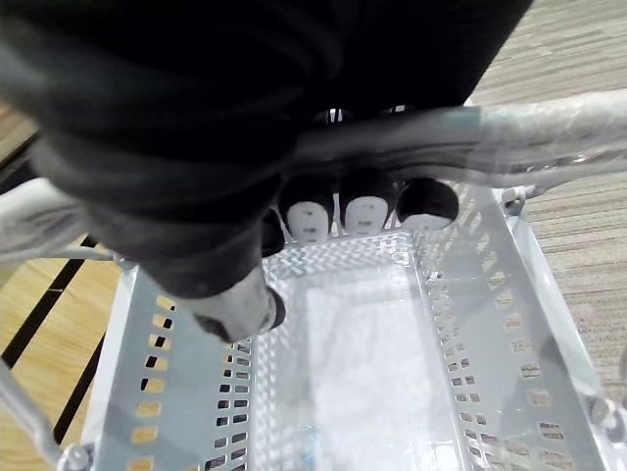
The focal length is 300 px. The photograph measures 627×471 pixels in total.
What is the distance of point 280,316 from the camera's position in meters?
0.13

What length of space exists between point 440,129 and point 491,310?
15.4cm

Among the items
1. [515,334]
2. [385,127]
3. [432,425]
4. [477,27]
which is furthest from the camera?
[432,425]

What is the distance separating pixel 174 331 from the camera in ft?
0.76

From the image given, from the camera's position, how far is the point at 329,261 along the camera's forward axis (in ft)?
1.37

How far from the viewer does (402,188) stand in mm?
94

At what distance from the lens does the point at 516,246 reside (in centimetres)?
17.2

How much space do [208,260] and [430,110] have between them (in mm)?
65

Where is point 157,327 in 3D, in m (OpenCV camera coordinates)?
(-0.108, 0.058, 0.215)

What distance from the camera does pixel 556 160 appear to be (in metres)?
0.08

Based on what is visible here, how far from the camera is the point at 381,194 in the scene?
3.35 inches

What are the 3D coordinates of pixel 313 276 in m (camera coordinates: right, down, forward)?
(0.011, 0.040, 0.414)

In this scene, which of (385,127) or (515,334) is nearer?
(385,127)

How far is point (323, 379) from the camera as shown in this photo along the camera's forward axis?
0.35m

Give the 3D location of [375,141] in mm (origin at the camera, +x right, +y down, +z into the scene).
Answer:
(19, -28, 79)

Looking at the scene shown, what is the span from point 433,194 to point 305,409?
0.33m

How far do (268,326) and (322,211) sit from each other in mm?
53

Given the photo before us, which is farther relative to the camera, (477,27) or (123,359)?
(123,359)

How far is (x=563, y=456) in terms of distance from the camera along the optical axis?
13.3 cm

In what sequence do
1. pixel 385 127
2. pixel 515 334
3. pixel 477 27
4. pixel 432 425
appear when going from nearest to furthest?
pixel 477 27 < pixel 385 127 < pixel 515 334 < pixel 432 425

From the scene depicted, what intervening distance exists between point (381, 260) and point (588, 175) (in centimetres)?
32.0

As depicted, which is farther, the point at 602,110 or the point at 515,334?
the point at 515,334

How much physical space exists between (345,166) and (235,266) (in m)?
0.04
